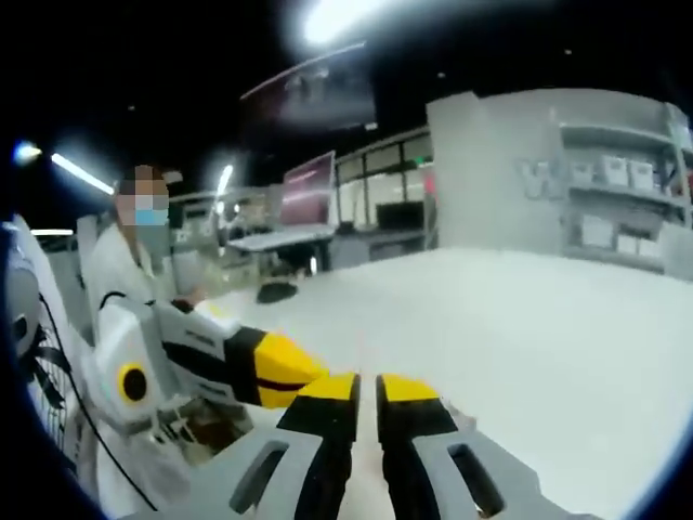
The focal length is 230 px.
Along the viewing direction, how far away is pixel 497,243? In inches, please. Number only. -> 92.8
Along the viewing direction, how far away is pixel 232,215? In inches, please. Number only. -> 167.5
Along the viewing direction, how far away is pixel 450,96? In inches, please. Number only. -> 87.8
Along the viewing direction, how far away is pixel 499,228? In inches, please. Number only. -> 90.9
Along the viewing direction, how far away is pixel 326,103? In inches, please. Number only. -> 22.5
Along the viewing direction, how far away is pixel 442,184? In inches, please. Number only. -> 104.4
